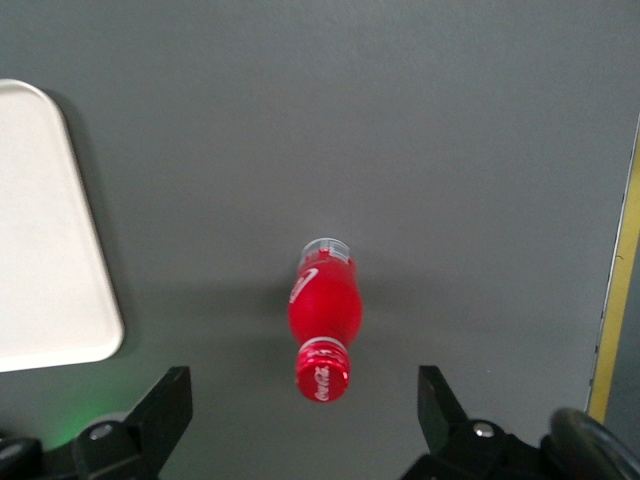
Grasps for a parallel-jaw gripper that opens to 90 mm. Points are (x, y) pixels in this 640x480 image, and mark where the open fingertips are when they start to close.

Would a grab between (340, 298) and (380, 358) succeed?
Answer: No

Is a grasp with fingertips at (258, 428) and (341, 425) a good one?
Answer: No

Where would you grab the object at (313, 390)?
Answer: [[278, 350], [366, 349]]

